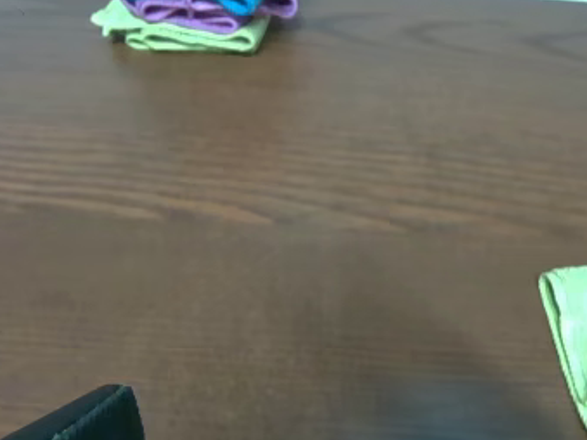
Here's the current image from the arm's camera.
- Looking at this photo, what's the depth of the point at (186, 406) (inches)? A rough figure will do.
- 10 in
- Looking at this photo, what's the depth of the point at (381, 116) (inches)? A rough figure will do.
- 16 in
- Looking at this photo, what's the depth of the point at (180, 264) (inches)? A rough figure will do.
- 12 in
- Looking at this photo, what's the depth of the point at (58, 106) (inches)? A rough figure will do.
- 16 in
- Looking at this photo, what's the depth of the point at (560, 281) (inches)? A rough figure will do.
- 11 in
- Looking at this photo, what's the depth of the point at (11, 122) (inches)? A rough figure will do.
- 16 in
